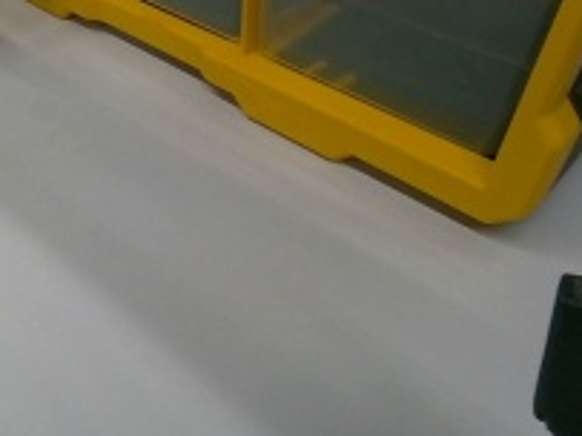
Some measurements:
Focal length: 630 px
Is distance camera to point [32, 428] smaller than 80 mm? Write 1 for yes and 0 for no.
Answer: 0
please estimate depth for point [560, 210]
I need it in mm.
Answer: That's 269 mm.
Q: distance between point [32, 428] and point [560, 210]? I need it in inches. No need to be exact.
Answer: roughly 8 in
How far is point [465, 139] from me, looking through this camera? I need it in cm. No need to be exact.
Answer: About 25 cm.
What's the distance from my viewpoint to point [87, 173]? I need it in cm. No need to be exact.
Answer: It's roughly 26 cm from the lens.
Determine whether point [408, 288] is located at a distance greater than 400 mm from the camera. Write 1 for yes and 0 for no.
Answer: 0
